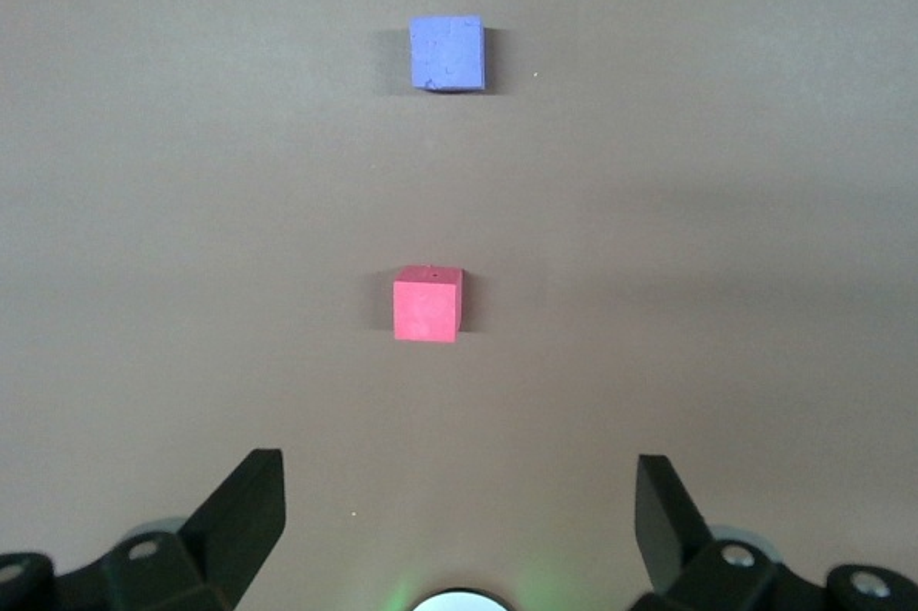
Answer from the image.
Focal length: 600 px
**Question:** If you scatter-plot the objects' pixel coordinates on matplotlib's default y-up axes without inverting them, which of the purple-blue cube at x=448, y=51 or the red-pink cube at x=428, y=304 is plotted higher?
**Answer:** the red-pink cube

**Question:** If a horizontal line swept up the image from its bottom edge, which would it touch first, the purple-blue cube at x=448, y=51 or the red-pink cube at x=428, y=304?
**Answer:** the red-pink cube

